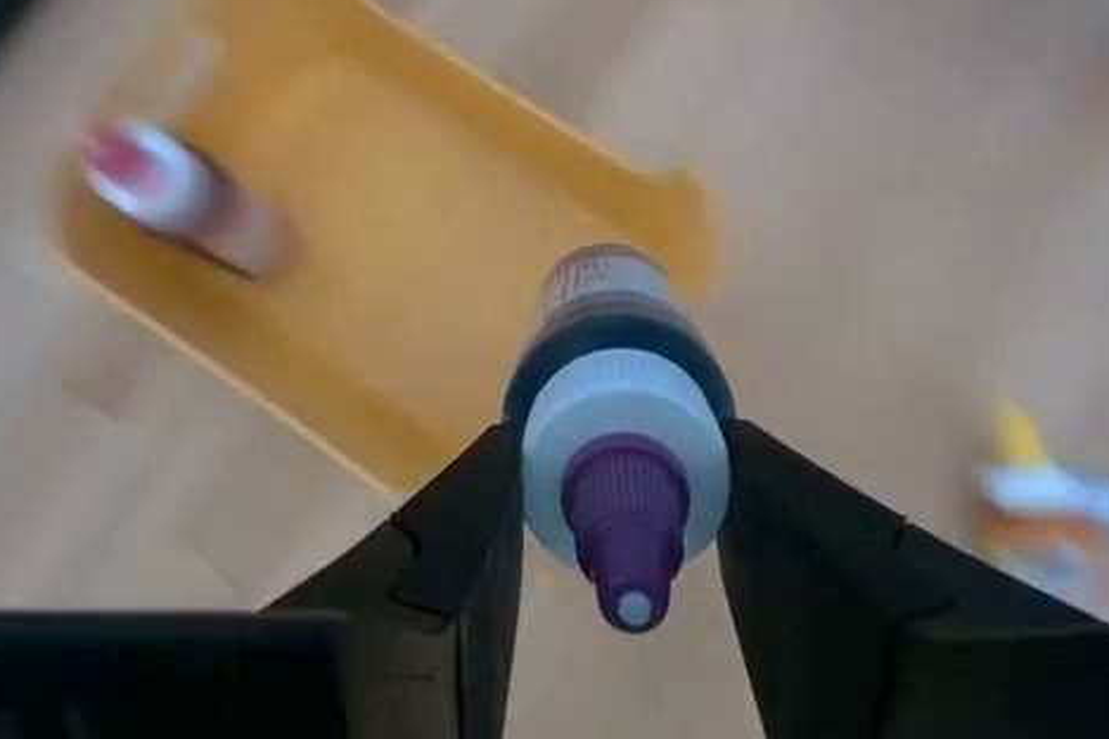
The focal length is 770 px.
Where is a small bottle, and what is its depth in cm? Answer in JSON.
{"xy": [150, 174], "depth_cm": 24.6}
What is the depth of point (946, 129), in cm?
33.6
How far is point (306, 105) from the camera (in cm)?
34.2
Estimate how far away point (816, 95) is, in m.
0.340
